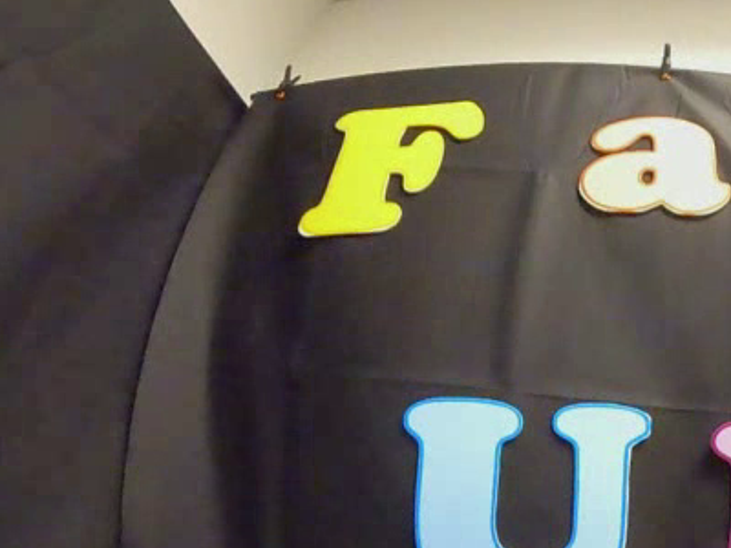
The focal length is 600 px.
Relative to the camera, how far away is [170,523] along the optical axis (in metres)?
0.82

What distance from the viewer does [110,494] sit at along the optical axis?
0.82 metres

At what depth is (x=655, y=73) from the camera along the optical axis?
36.05 inches

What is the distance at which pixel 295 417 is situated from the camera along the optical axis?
0.87 meters

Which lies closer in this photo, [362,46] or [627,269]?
[627,269]

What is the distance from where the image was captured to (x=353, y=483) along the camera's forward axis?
774 millimetres

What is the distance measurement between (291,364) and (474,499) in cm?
38.2

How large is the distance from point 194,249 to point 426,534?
0.68 m

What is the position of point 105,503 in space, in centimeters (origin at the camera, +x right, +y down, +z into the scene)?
(-44.4, 34.4, 80.3)

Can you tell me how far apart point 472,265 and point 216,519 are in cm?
59.3

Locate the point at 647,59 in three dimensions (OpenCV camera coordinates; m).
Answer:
(0.494, -0.530, 1.029)

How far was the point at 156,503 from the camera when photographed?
2.710 ft

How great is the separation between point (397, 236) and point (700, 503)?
2.055 ft

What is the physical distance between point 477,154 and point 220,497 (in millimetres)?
733

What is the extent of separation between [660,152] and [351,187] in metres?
0.50

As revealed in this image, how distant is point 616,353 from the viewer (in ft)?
2.26

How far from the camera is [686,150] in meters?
0.80

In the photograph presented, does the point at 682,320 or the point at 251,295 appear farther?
the point at 251,295

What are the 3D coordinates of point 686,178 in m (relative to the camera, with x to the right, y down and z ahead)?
(0.450, -0.187, 0.774)

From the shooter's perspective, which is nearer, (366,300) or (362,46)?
(366,300)

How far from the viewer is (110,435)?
856 millimetres
